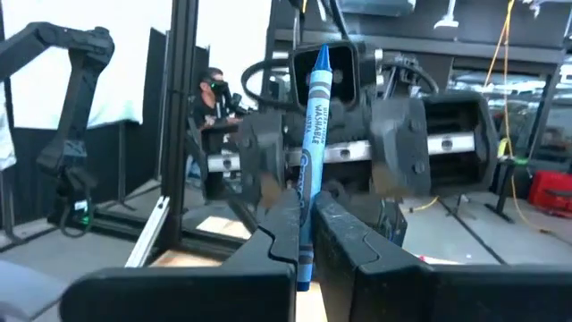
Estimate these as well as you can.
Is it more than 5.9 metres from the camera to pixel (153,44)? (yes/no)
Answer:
No
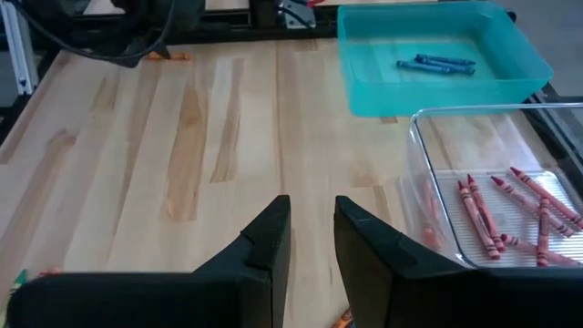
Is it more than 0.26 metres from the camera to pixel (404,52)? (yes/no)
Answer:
Yes
